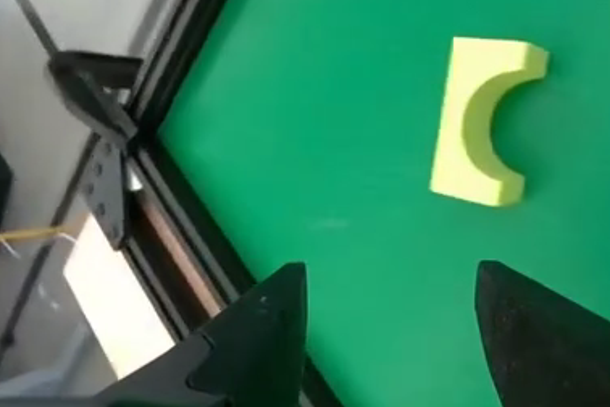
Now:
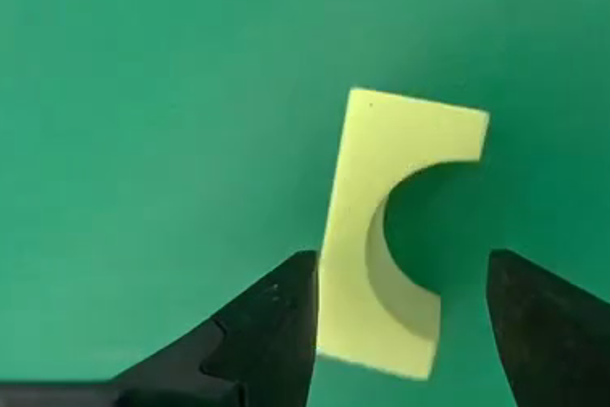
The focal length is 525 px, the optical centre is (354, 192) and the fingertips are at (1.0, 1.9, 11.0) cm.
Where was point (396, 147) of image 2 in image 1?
[475, 69]
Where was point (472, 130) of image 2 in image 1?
[516, 53]
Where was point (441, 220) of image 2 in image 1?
[527, 120]
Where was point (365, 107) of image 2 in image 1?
[459, 43]
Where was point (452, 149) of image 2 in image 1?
[506, 65]
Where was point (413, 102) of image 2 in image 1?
[483, 41]
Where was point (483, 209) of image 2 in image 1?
[554, 111]
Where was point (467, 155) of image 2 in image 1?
[514, 68]
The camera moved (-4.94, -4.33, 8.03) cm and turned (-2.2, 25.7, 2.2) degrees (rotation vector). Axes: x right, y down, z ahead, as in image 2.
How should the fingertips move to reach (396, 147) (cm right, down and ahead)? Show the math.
Match in image 1: (475, 69)
Lens distortion: small
With the camera's turn undone = (475, 69) rotated by (2.2, -25.7, -2.2) degrees = (230, 47)
Shift in x = 230 - 396 = -166 px
Pixels from centre = 230 - 354 = -124 px
Depth = (focal length * move right - pixels from centre * move ahead) / shift = (525 * (-4.94) - (-124) * 8.03) / (-166) = (-2593.5 - (-995.72)) / (-166) = -1597.78 / (-166) = 9.6 cm
Right of the camera = (x - centre x) * depth / focal length = (396 - 354) * 9.6 / 525 = 0.8 cm
Down from the camera = (y - centre y) * depth / focal length = (147 - 192) * 9.6 / 525 = -0.8 cm
Offset = (right, down, depth) - fingertips = (0.8, -0.8, 9.6) - (1.0, 1.9, 11.0) = (-0.2, -2.7, -1.4) cm
Would closing now pinch that exact spot? no
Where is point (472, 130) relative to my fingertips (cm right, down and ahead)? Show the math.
Match in image 1: (516, 53)
Lens distortion: small
With the camera's turn undone = (516, 53) rotated by (2.2, -25.7, -2.2) degrees = (270, 34)
Shift in x = 270 - 472 = -202 px
Pixels from centre = 270 - 354 = -84 px
Depth = (focal length * move right - pixels from centre * move ahead) / shift = (525 * (-4.94) - (-84) * 8.03) / (-202) = (-2593.5 - (-674.52)) / (-202) = -1918.98 / (-202) = 9.5 cm
Right of the camera = (x - centre x) * depth / focal length = (472 - 354) * 9.5 / 525 = 2.1 cm
Down from the camera = (y - centre y) * depth / focal length = (130 - 192) * 9.5 / 525 = -1.1 cm
Offset = (right, down, depth) - fingertips = (2.1, -1.1, 9.5) - (1.0, 1.9, 11.0) = (1.1, -3.0, -1.5) cm
Would closing now pinch that exact spot? no
